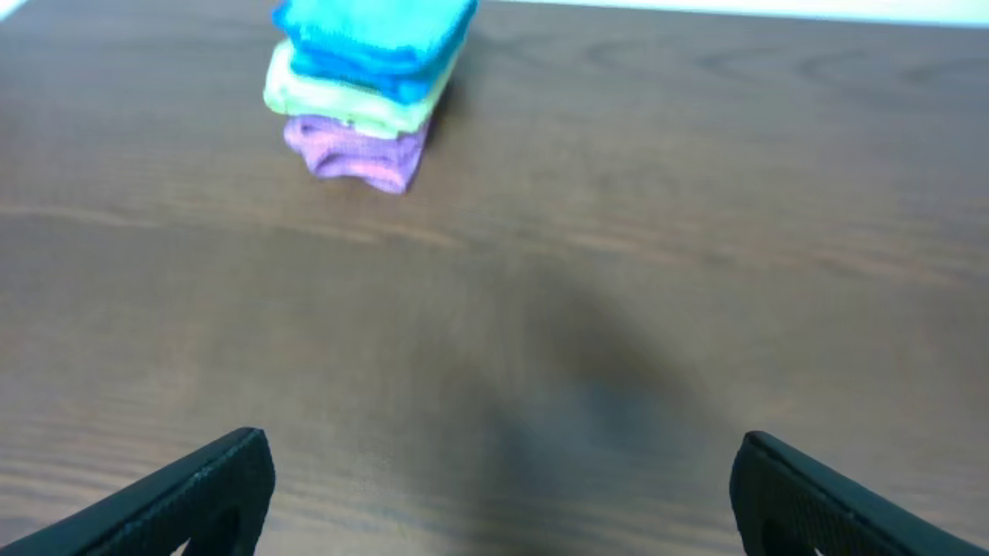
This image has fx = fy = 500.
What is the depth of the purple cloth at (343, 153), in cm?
36.5
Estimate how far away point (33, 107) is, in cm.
42.0
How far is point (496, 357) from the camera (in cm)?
30.0
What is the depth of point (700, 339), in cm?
31.1
